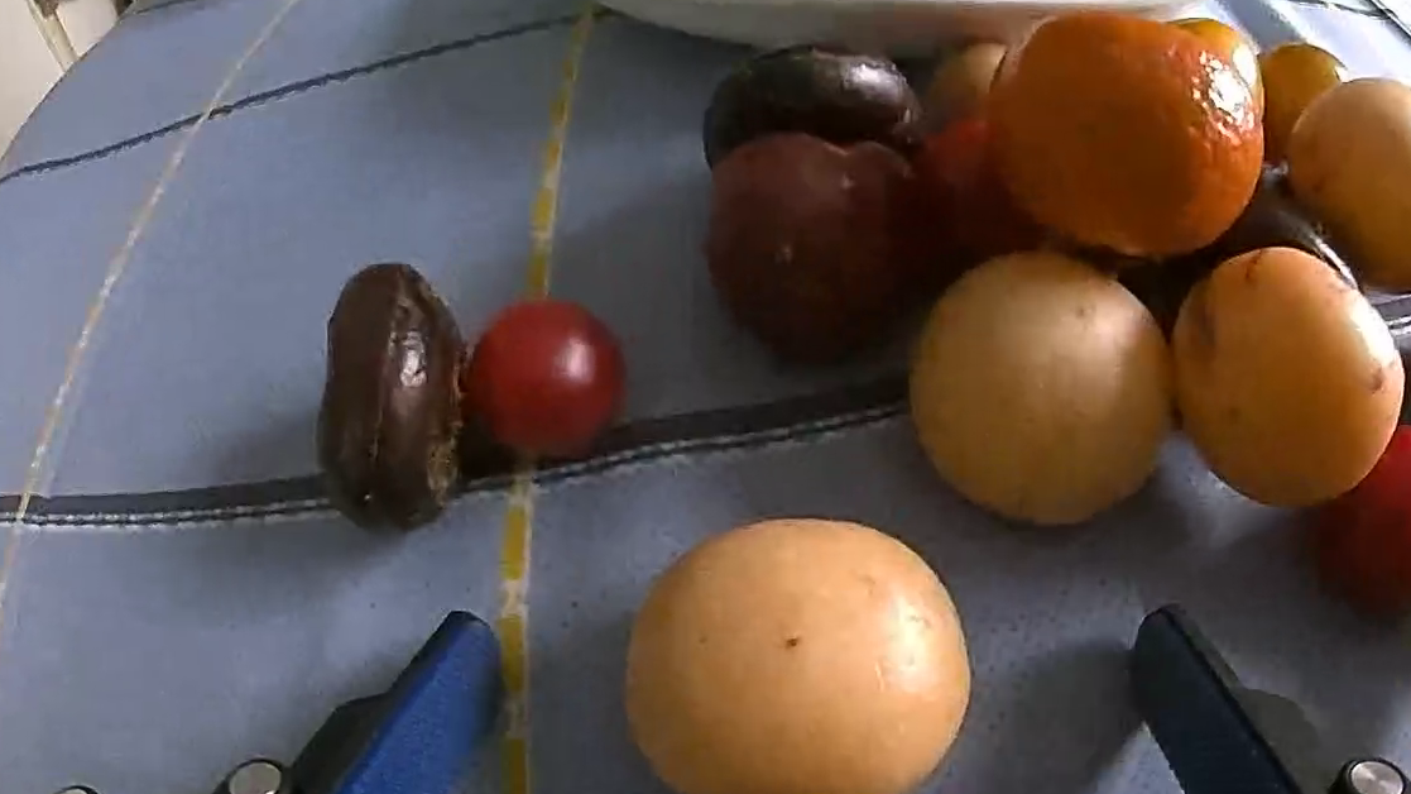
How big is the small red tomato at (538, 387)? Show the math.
Physical size ≈ 2.6 cm
Edge pixels: (499, 443), (591, 314)
Size in the image = √((591 − 499)² + (443 − 314)²) = 158 px
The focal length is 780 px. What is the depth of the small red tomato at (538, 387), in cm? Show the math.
Distance from the camera = focal length × physical size / size in the image = 780 × 2.6 / 158 = 12.8 cm
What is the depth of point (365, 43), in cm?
22.7
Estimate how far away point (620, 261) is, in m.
0.158
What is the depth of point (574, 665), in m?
0.111
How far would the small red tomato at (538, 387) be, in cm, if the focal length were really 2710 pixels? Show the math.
Distance from the camera = focal length × physical size / size in the image = 2710 × 2.6 / 158 = 44.6 cm
